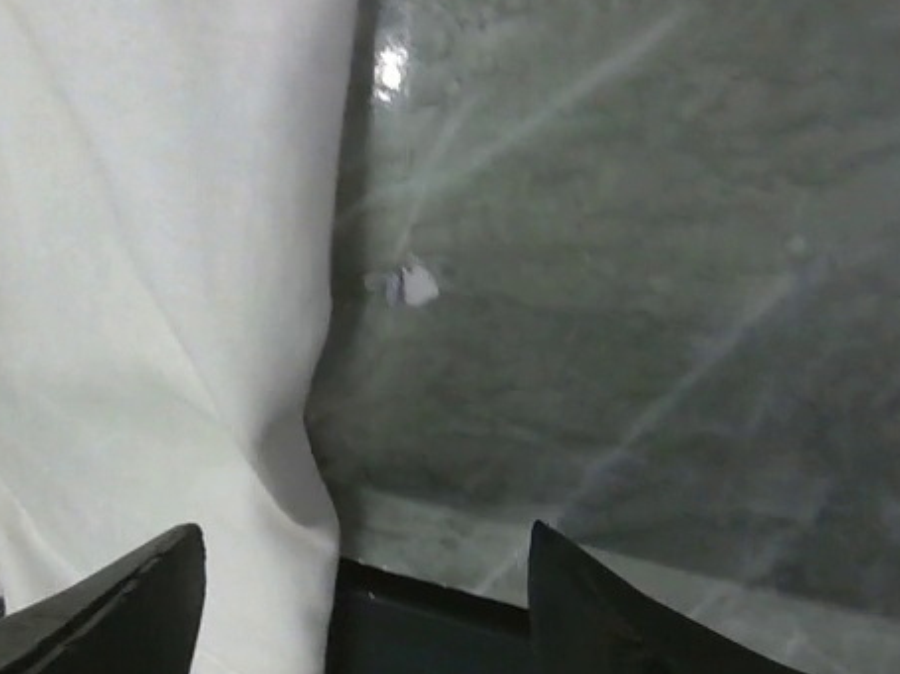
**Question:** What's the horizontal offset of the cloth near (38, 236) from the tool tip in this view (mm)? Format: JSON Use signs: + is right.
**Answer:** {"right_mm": -63}

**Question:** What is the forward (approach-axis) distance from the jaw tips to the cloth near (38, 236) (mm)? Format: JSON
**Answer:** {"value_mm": 45}

